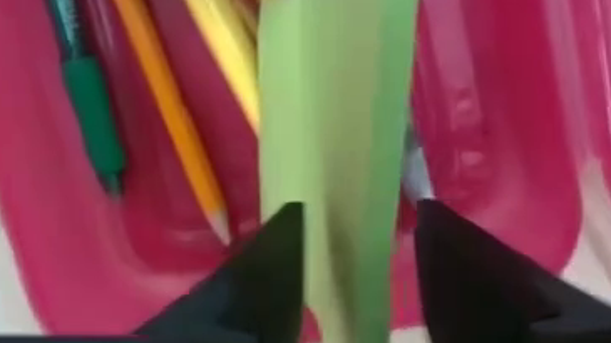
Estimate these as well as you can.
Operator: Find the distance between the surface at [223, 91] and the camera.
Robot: roughly 0.16 metres
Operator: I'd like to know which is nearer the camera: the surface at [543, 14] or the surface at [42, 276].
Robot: the surface at [543, 14]
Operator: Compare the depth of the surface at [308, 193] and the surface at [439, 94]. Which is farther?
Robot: the surface at [439, 94]
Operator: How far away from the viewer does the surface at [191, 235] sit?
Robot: roughly 0.17 metres
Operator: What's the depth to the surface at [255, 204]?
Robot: roughly 0.17 metres
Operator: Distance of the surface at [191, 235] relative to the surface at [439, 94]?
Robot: roughly 0.09 metres
